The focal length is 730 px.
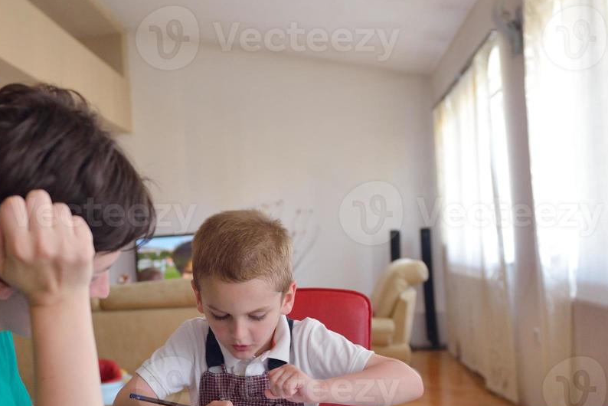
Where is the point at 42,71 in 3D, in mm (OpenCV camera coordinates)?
(-1879, -946, 5102)

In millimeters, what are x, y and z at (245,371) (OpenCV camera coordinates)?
(-125, 360, 1531)

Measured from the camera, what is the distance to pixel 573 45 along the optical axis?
3344 millimetres

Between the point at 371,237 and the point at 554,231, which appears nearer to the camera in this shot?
the point at 554,231

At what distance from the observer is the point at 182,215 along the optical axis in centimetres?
768

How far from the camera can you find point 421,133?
7.60 meters

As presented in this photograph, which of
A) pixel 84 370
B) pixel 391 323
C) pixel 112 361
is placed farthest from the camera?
pixel 391 323

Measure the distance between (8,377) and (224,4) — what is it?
563 cm

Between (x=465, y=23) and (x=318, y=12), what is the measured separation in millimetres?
1144

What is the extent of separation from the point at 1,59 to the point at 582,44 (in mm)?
3300

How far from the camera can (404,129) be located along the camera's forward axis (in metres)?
7.58

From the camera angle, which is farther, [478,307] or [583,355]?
[478,307]

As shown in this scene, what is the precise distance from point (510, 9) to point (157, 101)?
13.6 feet

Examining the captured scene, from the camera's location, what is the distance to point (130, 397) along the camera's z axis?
1.28 metres

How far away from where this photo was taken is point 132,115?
7.65 meters

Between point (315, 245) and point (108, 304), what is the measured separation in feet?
13.3

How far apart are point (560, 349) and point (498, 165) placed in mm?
1486

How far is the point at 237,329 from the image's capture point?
56.3 inches

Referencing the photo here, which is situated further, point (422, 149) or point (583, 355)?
point (422, 149)

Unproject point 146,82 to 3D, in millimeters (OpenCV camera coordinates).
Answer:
(-1680, -1284, 7677)

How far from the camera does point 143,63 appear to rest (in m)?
7.74

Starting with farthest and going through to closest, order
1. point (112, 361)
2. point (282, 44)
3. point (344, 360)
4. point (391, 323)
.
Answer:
point (282, 44), point (391, 323), point (112, 361), point (344, 360)

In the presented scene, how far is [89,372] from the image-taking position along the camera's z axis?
70 cm
